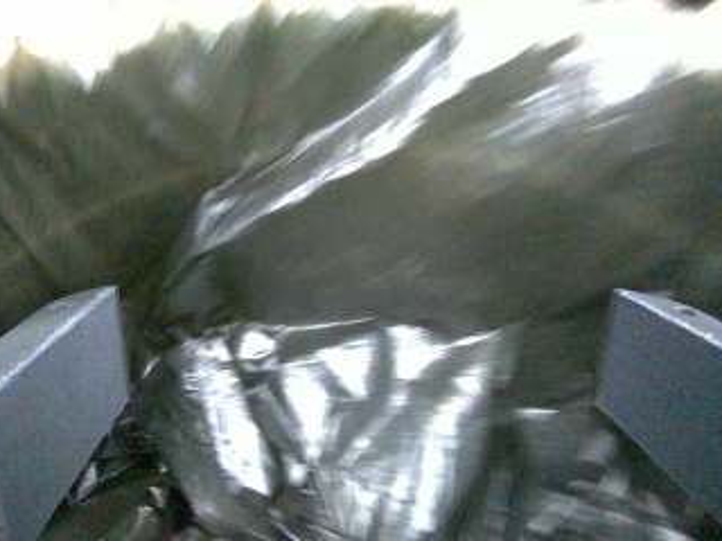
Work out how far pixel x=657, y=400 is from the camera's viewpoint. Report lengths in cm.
8.4 cm from the camera.

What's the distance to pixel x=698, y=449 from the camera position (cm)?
Somewhere near 7.8 cm.

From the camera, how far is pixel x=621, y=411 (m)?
0.092 m or so.

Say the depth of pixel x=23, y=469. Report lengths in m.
Around 0.060 m.

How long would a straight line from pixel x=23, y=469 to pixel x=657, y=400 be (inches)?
Roughly 3.8 in in a straight line.

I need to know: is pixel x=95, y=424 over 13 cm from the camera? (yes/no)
No.

